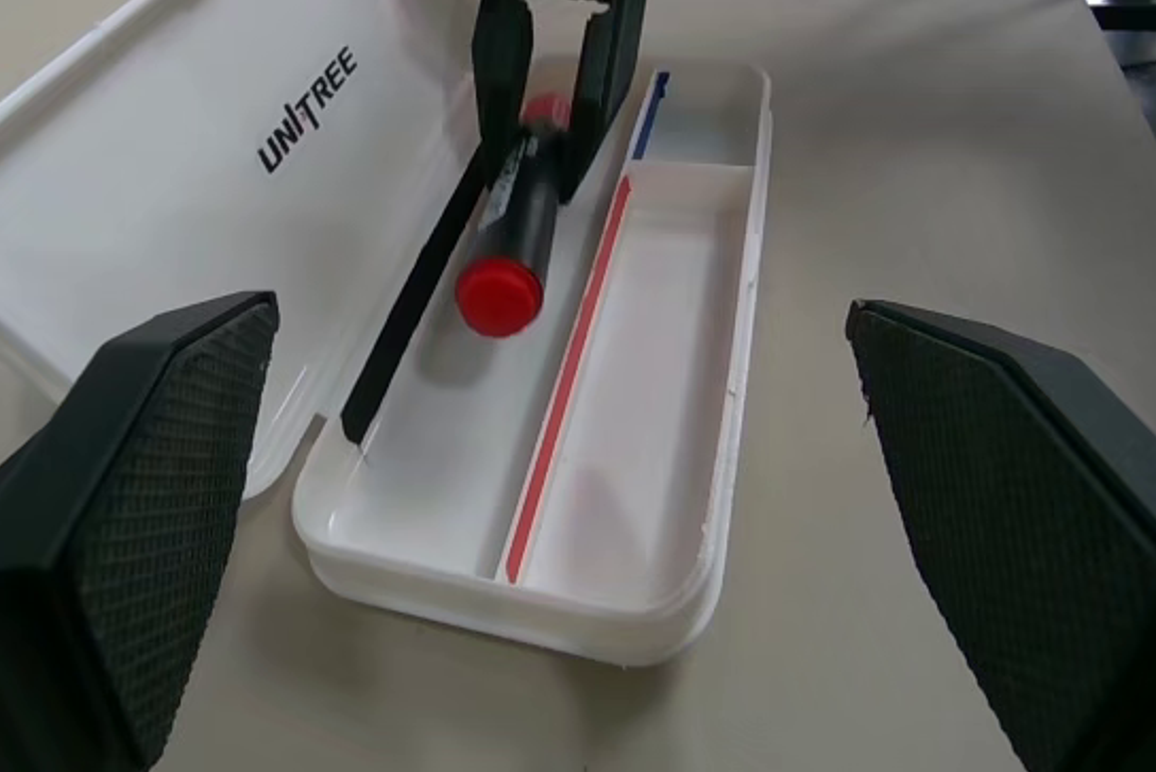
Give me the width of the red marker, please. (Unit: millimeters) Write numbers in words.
Nineteen millimetres
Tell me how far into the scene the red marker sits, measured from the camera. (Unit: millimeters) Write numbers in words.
Two hundred eight millimetres
